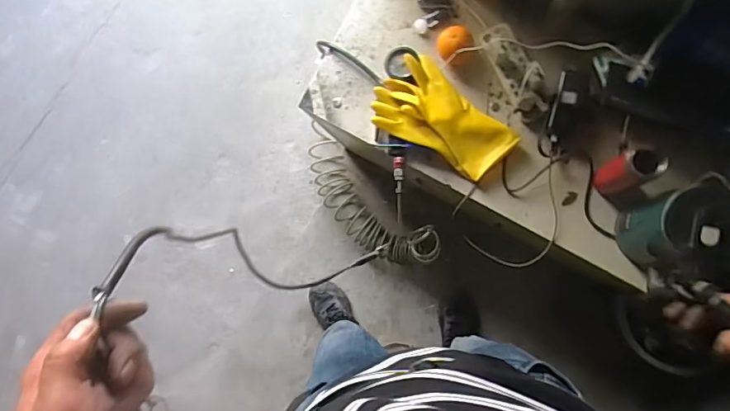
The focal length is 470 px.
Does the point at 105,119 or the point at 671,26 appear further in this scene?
the point at 105,119

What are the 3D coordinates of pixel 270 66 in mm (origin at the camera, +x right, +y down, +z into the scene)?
(-265, -391, 1320)

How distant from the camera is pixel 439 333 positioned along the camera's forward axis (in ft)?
3.814

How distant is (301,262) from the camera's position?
1.261 m

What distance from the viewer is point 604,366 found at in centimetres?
90.7

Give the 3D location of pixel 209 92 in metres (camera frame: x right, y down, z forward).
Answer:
(-0.445, -0.322, 1.344)

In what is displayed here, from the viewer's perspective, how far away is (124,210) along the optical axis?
135.5 cm

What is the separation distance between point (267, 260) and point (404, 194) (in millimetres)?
418

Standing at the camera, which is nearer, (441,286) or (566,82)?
(566,82)

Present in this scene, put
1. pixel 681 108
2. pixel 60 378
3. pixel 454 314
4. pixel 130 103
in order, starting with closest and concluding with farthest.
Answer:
1. pixel 60 378
2. pixel 681 108
3. pixel 454 314
4. pixel 130 103

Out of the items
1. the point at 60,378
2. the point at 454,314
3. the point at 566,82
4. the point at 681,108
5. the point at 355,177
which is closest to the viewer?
the point at 60,378

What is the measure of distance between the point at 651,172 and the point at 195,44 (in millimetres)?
1214

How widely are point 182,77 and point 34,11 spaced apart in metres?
0.531

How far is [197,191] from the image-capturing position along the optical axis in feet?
4.355

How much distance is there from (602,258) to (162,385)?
116.1 centimetres

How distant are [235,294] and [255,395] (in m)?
0.271

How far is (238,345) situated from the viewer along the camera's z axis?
125.9 centimetres

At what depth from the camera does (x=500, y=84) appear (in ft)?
2.837

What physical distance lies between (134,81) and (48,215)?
0.465 meters

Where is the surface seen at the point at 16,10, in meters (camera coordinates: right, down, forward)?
(-1.064, -0.597, 1.436)

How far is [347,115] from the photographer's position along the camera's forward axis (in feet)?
3.111

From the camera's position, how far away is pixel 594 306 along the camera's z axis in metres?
0.928

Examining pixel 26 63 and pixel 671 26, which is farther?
pixel 26 63
